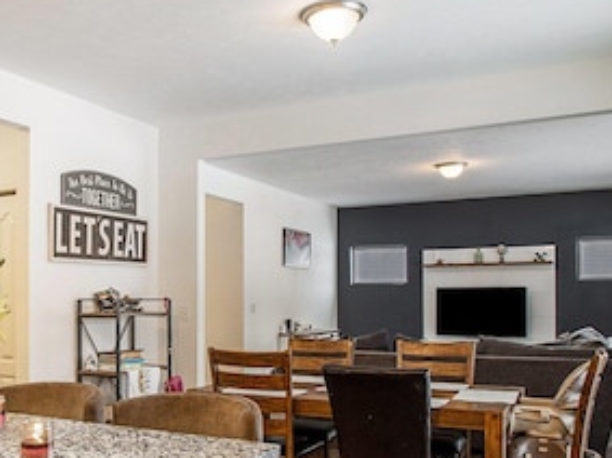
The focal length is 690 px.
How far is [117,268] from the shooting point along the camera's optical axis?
515cm

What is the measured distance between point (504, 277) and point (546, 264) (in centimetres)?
51

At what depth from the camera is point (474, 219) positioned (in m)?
10.2

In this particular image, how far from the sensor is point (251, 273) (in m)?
7.94

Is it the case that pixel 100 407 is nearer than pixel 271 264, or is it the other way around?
pixel 100 407

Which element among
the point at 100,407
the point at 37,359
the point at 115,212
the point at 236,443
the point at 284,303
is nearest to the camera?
the point at 236,443

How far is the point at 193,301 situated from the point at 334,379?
98.6 inches

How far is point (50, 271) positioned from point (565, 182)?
21.7 ft

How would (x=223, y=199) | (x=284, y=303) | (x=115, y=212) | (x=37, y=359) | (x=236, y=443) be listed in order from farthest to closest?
(x=284, y=303)
(x=223, y=199)
(x=115, y=212)
(x=37, y=359)
(x=236, y=443)

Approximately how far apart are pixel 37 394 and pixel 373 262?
8.66 metres

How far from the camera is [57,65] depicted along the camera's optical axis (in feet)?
13.6

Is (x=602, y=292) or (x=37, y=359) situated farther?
(x=602, y=292)

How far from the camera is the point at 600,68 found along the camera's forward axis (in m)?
4.66

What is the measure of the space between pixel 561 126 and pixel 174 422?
16.2 ft

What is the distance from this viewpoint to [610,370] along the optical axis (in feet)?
15.3

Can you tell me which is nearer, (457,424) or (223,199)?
(457,424)

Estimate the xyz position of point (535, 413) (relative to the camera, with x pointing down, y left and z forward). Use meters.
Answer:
(0.95, -1.13, 3.75)

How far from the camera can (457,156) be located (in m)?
7.27

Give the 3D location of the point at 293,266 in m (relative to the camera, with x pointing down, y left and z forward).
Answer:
(0.50, 0.20, 9.07)

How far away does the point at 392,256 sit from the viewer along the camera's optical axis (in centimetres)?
1058

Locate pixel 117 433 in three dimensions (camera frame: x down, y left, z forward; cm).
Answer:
(54, 50, 174)

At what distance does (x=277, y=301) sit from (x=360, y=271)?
244cm

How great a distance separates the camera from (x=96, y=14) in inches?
137
